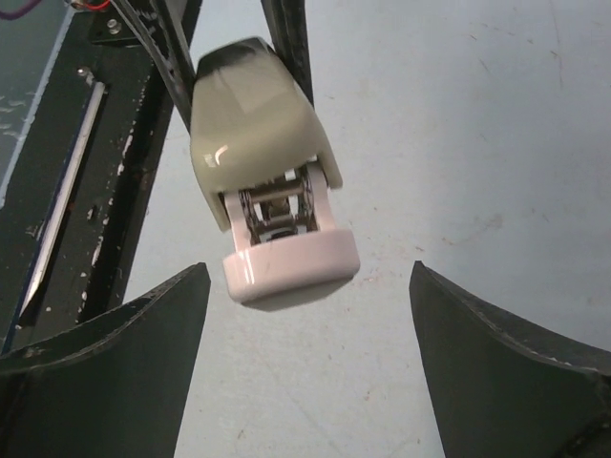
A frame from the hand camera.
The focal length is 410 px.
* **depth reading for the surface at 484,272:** 0.259 m
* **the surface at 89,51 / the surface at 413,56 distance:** 0.319 m
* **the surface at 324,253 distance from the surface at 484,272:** 0.212 m
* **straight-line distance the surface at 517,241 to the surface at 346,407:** 0.151 m
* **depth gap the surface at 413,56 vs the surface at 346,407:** 0.068 m
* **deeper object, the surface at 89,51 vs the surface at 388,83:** The surface at 89,51
